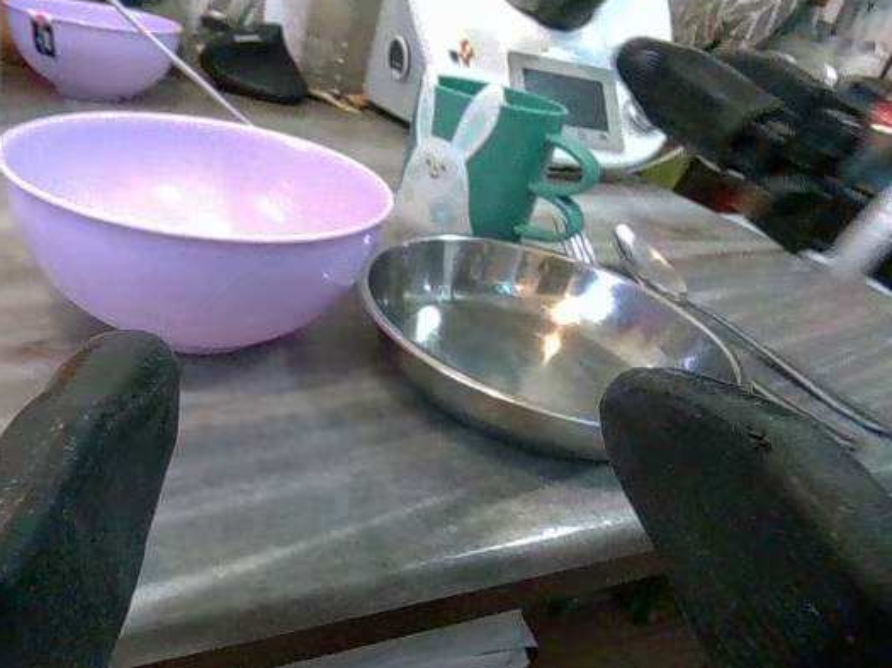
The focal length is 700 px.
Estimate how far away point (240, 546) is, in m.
0.19
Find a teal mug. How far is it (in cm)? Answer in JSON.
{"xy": [481, 140], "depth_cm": 34.8}
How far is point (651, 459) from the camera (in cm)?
9.1
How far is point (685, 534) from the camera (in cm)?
8.4
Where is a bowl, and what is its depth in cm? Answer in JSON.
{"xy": [277, 204], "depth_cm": 31.4}
